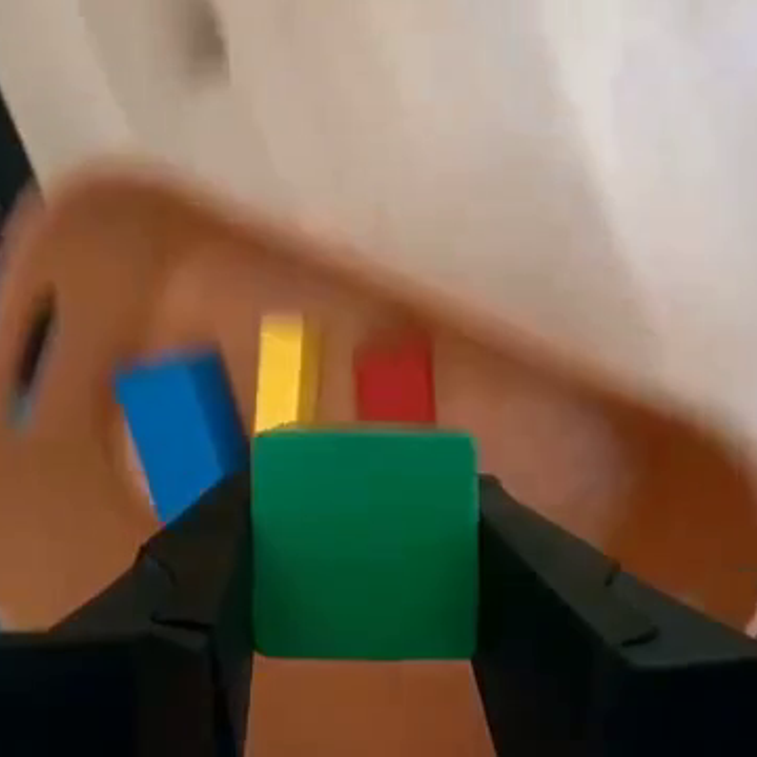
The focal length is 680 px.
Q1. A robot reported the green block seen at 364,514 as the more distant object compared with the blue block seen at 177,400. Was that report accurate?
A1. No

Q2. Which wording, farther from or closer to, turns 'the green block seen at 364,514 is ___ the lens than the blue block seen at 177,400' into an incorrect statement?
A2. Farther from

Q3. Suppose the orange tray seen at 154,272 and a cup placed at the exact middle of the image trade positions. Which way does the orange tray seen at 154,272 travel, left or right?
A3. Right

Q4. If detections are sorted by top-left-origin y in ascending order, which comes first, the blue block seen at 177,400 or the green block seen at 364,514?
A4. The blue block

